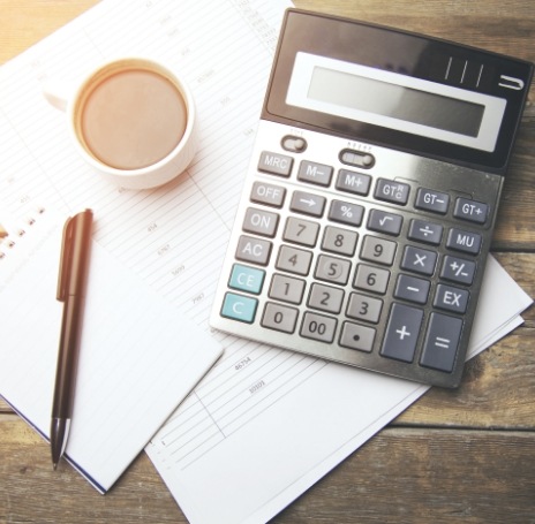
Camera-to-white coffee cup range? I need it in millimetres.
508

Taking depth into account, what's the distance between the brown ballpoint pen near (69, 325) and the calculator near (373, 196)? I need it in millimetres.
179

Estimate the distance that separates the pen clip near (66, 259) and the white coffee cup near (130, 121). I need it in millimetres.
84

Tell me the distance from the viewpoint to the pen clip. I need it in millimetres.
525

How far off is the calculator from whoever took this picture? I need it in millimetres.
518

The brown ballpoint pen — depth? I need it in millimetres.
520

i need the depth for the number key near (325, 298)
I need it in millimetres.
511

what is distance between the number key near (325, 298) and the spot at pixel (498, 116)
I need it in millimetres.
136

